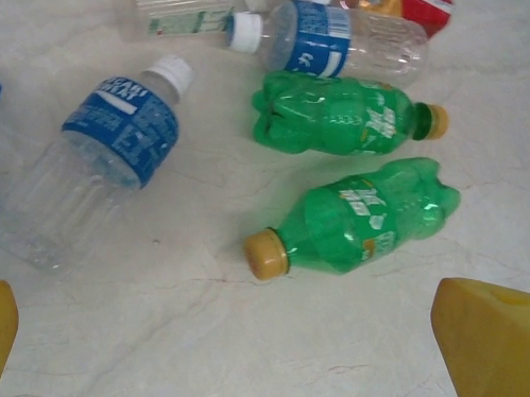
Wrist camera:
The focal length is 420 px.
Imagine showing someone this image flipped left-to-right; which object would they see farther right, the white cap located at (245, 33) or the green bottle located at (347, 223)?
the white cap
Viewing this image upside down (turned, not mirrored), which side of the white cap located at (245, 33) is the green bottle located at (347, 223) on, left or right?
left
